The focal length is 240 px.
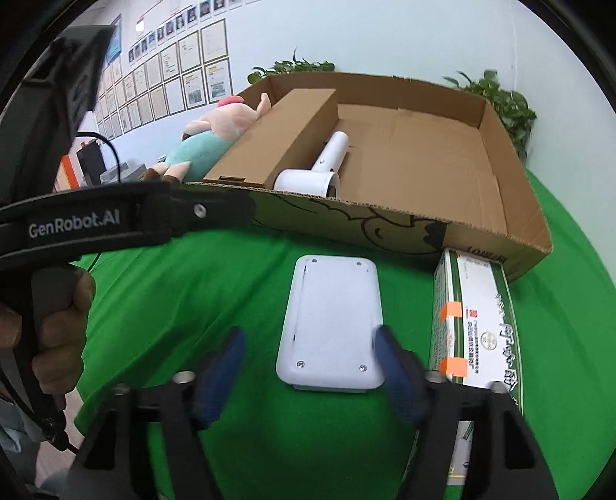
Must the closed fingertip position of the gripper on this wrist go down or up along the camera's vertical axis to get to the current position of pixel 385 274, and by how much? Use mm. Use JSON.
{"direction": "up", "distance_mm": 31}

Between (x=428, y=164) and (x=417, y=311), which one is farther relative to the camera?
(x=428, y=164)

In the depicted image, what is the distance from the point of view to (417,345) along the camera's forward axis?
0.509ft

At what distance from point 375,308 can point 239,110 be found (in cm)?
29.1

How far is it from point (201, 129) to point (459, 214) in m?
0.328

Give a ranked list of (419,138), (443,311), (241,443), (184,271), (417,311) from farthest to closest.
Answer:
1. (419,138)
2. (184,271)
3. (417,311)
4. (443,311)
5. (241,443)

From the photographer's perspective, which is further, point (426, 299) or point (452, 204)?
point (452, 204)

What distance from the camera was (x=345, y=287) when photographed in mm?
163

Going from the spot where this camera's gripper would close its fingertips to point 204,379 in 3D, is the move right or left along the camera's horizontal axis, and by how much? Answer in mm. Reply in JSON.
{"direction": "left", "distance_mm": 38}

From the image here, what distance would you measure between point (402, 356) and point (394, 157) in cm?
29.0

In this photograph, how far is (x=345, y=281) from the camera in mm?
166

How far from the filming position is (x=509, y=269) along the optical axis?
16.1cm

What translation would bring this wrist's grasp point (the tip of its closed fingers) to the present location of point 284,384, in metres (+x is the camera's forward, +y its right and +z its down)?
(0.012, -0.017, 0.040)

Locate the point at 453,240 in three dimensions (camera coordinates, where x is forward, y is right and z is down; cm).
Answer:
(16.7, 11.9, -2.3)

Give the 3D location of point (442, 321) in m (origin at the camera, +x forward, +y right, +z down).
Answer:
(0.136, 0.089, 0.036)

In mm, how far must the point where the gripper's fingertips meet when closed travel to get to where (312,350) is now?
11

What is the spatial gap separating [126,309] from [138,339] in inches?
1.82

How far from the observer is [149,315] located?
0.181 m

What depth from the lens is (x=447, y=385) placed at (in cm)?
6.5

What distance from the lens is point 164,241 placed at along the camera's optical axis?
0.061m

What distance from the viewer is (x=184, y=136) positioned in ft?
0.800

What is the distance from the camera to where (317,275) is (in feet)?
0.563

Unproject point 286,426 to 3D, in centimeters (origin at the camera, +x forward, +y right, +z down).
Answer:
(12.1, -1.3, 9.8)

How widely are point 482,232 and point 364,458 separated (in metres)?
0.178

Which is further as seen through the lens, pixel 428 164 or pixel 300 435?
pixel 428 164

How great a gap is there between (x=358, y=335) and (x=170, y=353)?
0.142 m

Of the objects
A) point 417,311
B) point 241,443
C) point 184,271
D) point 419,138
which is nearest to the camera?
point 241,443
